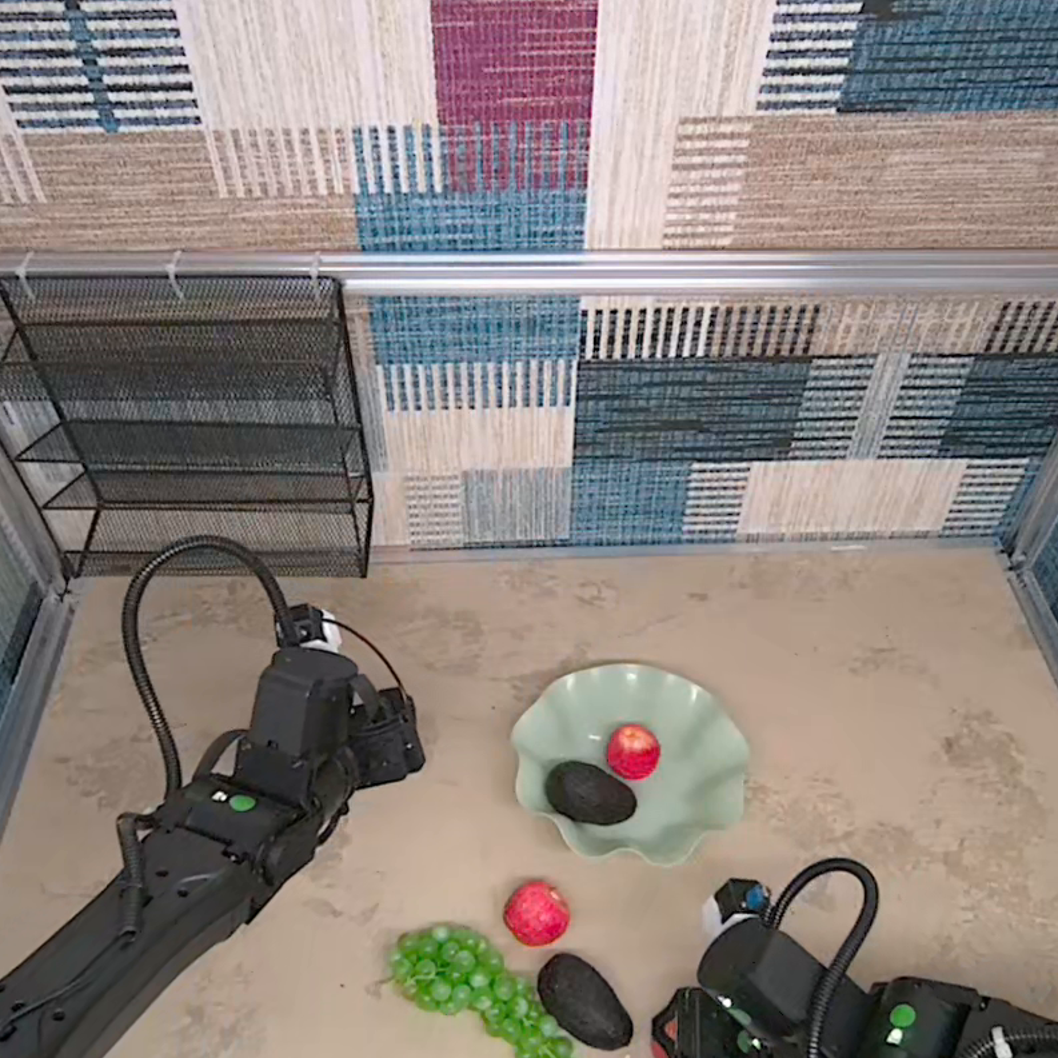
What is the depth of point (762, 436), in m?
1.164
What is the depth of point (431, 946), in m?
0.883
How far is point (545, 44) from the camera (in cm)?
82.3
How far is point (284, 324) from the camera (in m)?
1.024
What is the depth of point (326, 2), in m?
0.794
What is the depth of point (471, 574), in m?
1.223
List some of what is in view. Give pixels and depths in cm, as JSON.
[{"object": "black wire mesh shelf", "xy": [156, 424], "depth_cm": 112.1}]
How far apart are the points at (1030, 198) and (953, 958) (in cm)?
70.4
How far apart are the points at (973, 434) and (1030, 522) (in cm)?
15.0
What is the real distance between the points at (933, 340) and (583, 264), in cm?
38.6
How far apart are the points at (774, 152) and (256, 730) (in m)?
0.684
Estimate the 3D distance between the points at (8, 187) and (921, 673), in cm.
103.1
